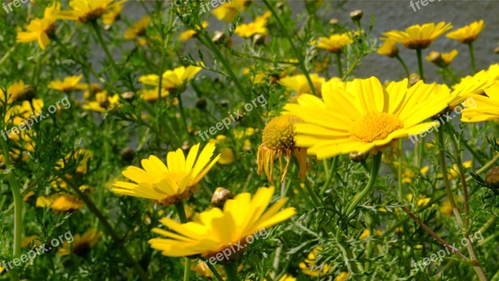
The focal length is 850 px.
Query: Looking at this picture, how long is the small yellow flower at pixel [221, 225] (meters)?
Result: 0.04 m.
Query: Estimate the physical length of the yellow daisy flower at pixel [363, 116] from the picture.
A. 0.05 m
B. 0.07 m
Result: A
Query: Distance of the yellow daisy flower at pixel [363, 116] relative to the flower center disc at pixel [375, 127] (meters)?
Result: 0.01 m.
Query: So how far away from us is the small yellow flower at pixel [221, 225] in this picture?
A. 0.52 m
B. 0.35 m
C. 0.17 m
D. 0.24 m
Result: D
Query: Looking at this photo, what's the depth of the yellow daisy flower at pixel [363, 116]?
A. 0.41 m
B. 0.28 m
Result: B
